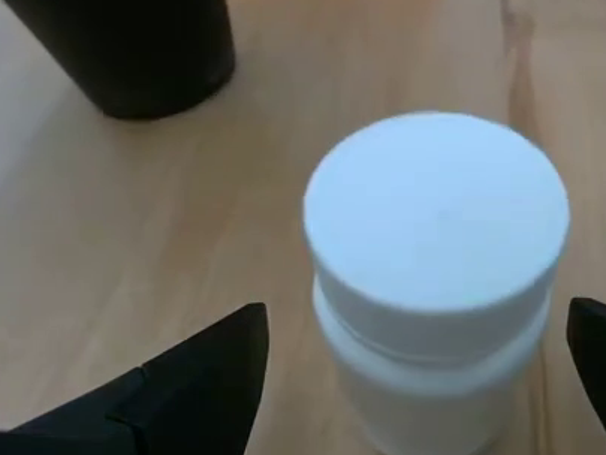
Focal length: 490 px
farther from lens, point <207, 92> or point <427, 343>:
point <207, 92>
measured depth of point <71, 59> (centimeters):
18.3
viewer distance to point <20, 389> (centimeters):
13.9
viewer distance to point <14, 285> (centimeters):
16.4
